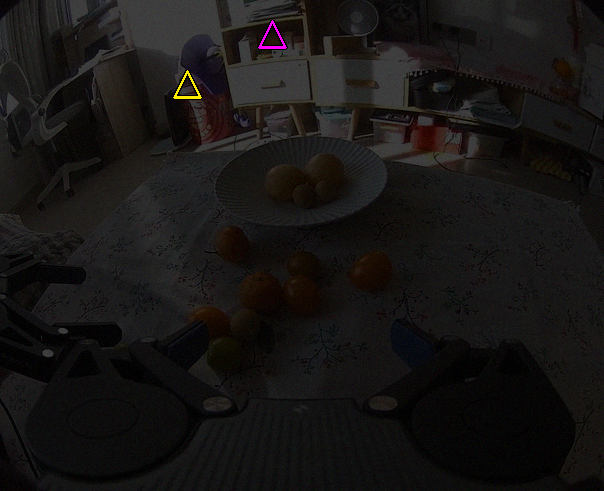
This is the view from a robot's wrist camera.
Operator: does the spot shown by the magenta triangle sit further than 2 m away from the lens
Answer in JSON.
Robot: {"estimate": false}
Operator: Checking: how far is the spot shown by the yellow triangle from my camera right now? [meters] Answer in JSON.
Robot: {"estimate_m": 1.156}
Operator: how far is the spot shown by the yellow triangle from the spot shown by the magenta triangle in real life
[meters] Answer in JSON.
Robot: {"estimate_m": 0.501}
